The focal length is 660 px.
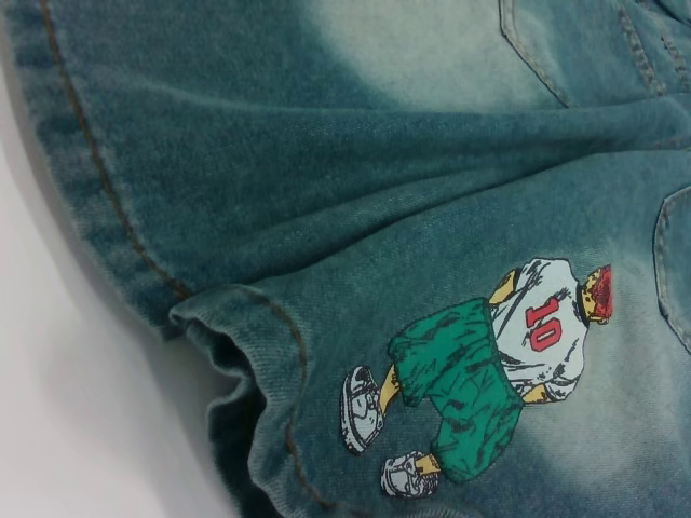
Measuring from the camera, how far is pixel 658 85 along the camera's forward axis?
417mm

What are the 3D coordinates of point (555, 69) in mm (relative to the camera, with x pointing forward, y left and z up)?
(356, -116, 104)

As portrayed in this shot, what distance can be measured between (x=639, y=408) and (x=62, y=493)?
9.16 inches

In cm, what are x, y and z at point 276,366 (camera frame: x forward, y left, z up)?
(16.8, 1.6, -2.7)

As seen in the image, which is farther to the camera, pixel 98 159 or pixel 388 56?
pixel 388 56

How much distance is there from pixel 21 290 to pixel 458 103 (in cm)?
20.4

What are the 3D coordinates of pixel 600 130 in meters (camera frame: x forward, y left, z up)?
(0.322, -0.127, 0.065)

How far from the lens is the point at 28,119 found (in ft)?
0.616

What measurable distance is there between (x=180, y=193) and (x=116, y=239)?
2.4 cm

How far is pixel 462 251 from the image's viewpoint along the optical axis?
237mm

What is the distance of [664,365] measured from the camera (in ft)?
1.014

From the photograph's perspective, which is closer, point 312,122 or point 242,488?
point 242,488

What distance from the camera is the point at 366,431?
20.2 centimetres

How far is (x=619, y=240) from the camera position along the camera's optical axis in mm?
308

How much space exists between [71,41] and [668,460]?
27.7 centimetres

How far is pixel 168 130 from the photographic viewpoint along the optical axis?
0.648 ft

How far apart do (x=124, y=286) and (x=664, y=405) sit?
24.2cm

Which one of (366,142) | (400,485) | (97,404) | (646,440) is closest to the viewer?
(97,404)

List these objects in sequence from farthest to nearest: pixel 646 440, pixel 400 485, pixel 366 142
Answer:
pixel 646 440
pixel 366 142
pixel 400 485

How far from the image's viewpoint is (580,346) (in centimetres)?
27.8

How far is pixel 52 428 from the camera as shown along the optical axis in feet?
0.538

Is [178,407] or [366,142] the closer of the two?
[178,407]

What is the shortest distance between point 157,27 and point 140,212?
0.235 feet
